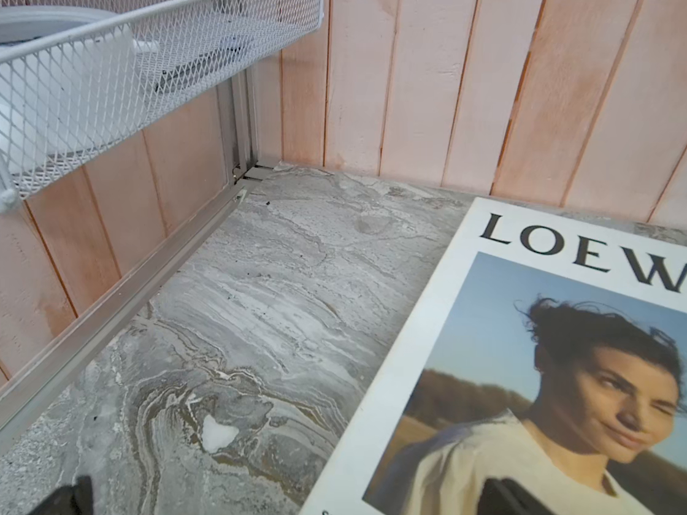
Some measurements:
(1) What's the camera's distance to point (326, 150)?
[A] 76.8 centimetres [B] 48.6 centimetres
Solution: B
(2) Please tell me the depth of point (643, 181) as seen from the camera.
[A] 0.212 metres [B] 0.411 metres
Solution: B
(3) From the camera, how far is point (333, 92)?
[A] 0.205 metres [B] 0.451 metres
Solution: B
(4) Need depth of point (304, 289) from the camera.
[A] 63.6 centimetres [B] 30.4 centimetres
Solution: B
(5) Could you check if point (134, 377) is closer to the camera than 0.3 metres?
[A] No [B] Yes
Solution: B
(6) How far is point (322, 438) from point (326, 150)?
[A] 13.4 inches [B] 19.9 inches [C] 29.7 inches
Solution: A
